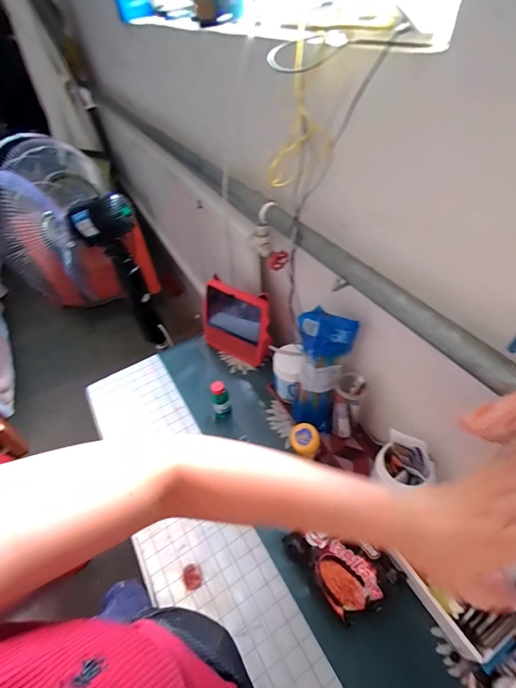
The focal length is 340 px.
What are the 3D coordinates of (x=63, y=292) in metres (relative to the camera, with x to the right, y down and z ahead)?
(-0.700, -0.187, 1.232)

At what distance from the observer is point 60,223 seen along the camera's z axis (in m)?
1.049

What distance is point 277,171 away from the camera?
626mm

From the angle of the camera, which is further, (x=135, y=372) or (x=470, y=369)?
(x=135, y=372)

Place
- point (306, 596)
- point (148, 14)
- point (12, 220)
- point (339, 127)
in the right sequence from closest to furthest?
point (339, 127)
point (306, 596)
point (12, 220)
point (148, 14)

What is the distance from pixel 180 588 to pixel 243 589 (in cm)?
11.9

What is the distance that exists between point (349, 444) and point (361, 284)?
16.60 inches

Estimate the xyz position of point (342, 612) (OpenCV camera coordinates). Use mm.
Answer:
(140, 450, 572)

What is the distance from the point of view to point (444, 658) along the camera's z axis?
0.551 metres

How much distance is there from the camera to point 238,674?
461 mm

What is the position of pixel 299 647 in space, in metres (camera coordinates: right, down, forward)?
(0.071, 0.512, 0.577)

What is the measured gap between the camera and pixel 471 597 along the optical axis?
1.719 ft

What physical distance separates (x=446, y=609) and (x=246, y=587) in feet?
1.093

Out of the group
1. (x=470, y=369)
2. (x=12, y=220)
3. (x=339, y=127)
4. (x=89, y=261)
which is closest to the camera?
(x=470, y=369)

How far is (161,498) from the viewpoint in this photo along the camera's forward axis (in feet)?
0.870

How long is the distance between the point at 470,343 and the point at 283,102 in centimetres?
75.4

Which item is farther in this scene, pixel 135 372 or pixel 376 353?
pixel 135 372

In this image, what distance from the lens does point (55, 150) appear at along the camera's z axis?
98.6 cm

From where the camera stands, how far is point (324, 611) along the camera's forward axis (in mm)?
616

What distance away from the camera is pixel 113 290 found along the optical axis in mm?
1248

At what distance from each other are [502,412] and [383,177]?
0.425 m

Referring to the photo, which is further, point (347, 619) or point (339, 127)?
point (347, 619)

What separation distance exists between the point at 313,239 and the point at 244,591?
2.156 feet
